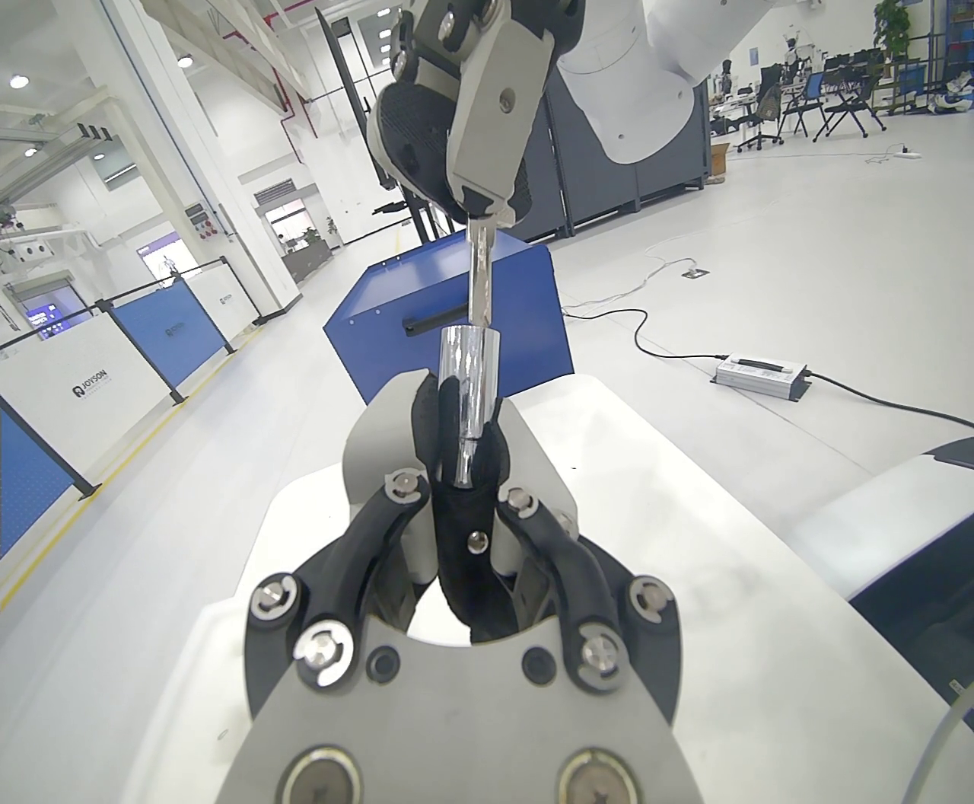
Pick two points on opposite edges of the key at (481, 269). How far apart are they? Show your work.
Actual size ≈ 3.3 cm
Endpoints: (481, 327), (482, 221)
Size in the image = √((482 − 481)² + (327 − 221)²) = 106 px
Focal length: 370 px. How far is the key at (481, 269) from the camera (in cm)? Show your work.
Depth = focal length × actual size ÷ size in the image = 370 × 3.3 ÷ 106 = 11.5 cm
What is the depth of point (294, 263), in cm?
702.0
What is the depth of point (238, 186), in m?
5.056
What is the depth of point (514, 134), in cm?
10.3
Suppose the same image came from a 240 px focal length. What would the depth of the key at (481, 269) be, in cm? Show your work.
Depth = focal length × actual size ÷ size in the image = 240 × 3.3 ÷ 106 = 7.5 cm
